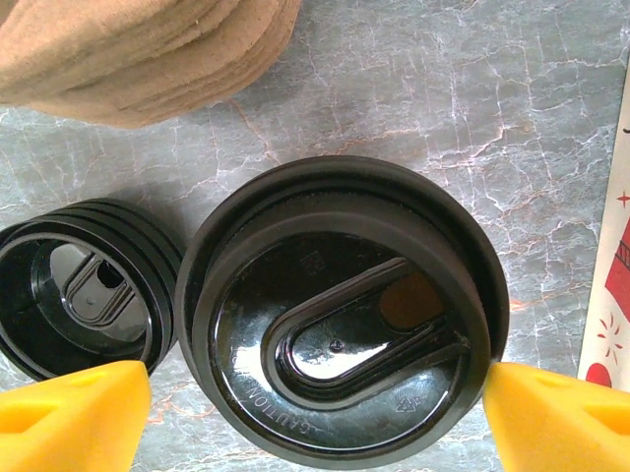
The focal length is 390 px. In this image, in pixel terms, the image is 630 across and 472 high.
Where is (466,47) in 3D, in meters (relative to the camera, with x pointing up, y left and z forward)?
(0.089, -0.073, 0.180)

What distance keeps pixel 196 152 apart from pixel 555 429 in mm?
187

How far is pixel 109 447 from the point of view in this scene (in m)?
0.08

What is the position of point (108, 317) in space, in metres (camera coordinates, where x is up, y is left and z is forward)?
(-0.040, 0.099, 0.189)

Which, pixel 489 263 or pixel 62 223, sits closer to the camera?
pixel 489 263

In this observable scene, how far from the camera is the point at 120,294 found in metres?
0.18

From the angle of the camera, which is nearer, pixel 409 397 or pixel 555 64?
pixel 409 397

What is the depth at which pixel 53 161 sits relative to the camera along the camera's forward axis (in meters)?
0.21

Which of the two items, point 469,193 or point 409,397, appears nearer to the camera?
point 409,397

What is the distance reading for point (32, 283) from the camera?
18.7 centimetres

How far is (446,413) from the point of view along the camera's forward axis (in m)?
0.09

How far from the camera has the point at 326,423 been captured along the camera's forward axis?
10.0 centimetres

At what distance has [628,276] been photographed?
0.18 m

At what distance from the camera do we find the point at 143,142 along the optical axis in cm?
20.3

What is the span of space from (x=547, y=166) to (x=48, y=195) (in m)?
0.27

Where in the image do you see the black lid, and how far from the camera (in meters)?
[340, 320], 0.094 meters

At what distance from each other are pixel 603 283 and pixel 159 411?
27.2 centimetres

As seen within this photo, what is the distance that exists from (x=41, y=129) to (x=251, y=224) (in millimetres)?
181
